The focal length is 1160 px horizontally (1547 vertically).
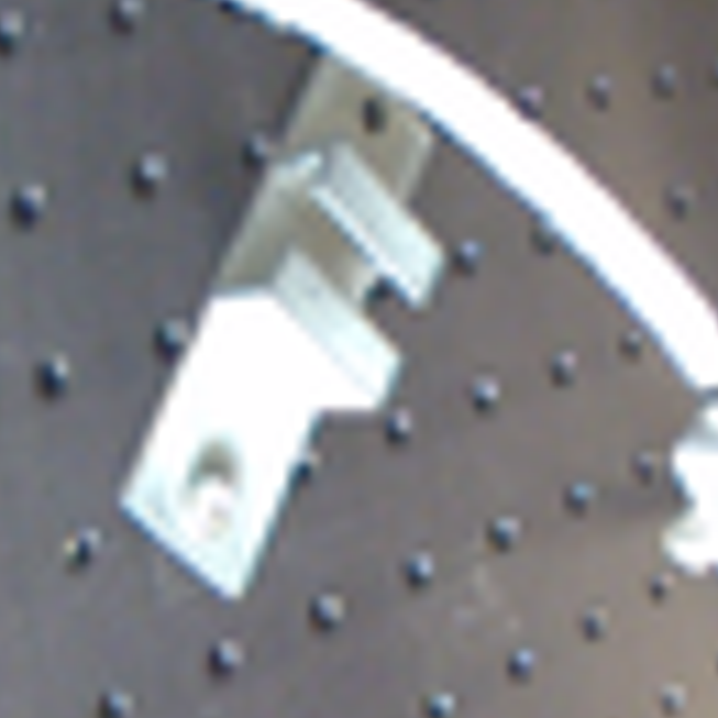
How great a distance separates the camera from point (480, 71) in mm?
269

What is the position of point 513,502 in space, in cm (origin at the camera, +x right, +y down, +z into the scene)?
(3.7, 2.6, 27.1)

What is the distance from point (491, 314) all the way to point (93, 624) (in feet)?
0.35

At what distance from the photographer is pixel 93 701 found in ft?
0.71

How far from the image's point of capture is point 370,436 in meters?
0.25

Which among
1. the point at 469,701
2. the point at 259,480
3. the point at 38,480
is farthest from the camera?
the point at 469,701

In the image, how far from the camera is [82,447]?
217 millimetres

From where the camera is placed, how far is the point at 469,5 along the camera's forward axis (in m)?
0.27

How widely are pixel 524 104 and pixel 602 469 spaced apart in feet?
0.23

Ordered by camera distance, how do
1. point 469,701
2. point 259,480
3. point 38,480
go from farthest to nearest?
point 469,701 > point 259,480 > point 38,480

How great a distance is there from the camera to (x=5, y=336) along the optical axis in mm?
209

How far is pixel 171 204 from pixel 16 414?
1.72 inches

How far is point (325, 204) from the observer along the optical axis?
218 millimetres

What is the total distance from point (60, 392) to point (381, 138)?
0.08 meters

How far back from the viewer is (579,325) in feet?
0.93

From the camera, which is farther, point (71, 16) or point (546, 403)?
point (546, 403)

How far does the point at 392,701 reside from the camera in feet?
0.83

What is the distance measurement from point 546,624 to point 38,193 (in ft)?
0.47

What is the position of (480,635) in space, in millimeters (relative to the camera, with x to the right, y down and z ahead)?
(28, 48, 265)

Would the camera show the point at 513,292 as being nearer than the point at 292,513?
No

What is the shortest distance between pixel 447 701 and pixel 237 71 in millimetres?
115

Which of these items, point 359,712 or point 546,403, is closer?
point 359,712

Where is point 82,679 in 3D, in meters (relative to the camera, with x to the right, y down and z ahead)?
(-0.053, 0.045, 0.215)
